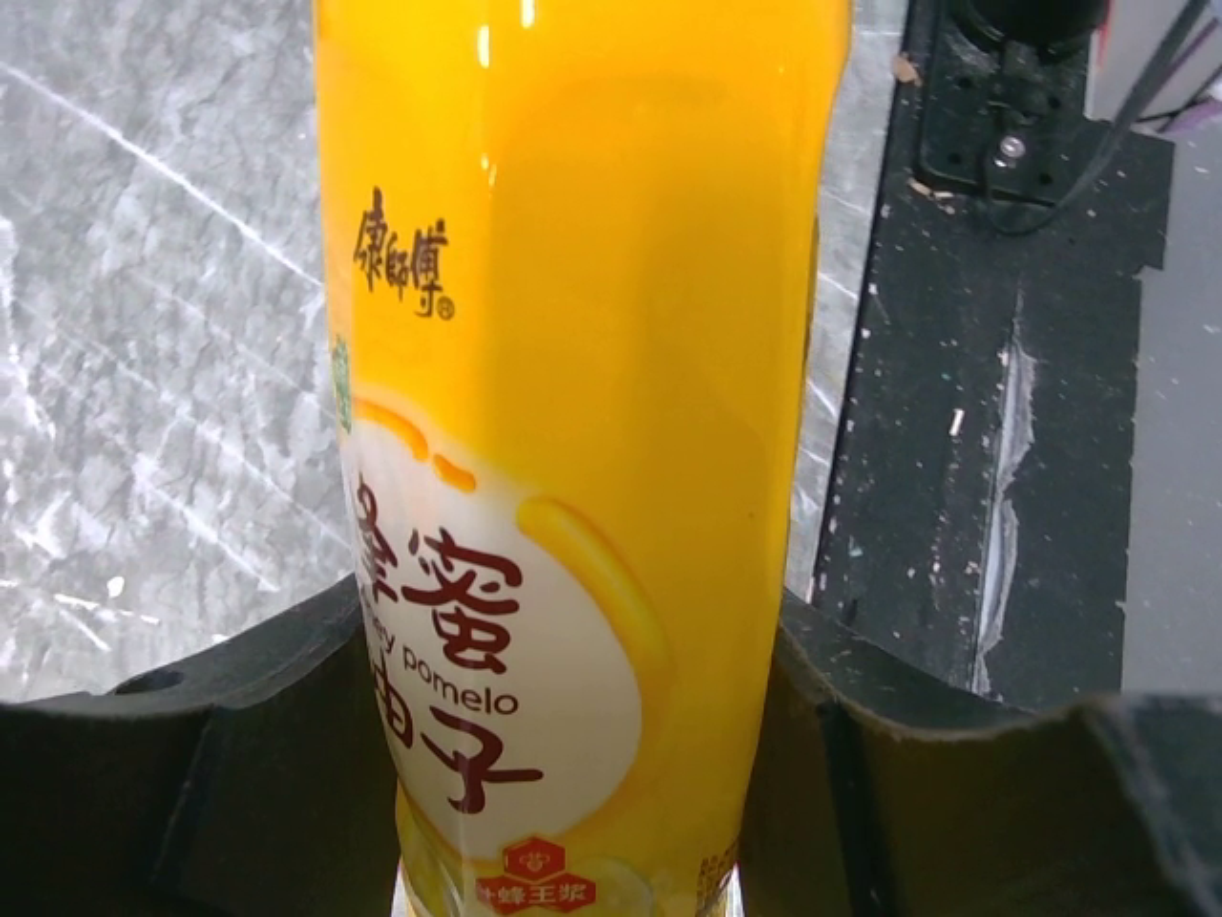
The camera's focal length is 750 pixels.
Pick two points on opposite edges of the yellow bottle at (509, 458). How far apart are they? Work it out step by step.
Actual span ≈ 4.4 cm
Opposite edges: (344, 458), (793, 458)
Span in the image = 793 - 344 = 449 px
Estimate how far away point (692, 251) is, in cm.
5.7
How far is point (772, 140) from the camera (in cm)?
5.7
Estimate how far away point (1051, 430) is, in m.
0.30
